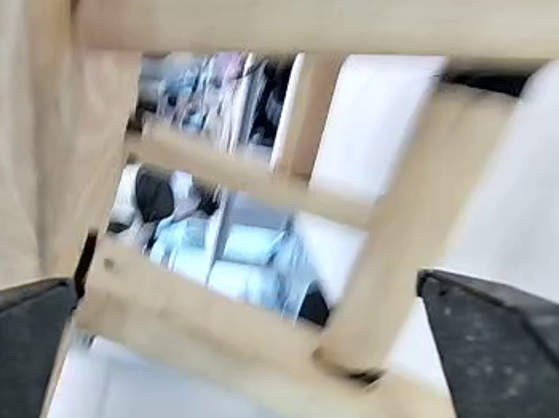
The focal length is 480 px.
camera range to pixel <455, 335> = 88 mm.
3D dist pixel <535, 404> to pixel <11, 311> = 79 mm.
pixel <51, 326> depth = 89 mm.
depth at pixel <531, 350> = 68 mm.
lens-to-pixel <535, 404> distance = 66 mm.
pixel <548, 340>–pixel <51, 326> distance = 82 mm.
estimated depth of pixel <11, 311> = 76 mm.
